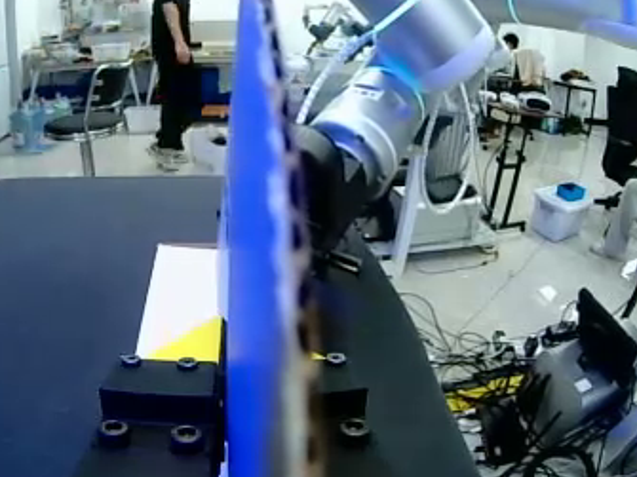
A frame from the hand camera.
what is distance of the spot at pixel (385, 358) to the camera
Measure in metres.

0.352 metres from the camera.

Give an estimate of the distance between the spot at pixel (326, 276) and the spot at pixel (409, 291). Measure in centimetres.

About 135.1 centimetres.

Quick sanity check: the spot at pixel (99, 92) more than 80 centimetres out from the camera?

Yep.

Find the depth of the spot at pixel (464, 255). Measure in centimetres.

About 201.4 centimetres from the camera.

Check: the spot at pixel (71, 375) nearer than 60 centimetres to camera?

Yep.

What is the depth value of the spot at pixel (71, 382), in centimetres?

It's 27.2 centimetres away.

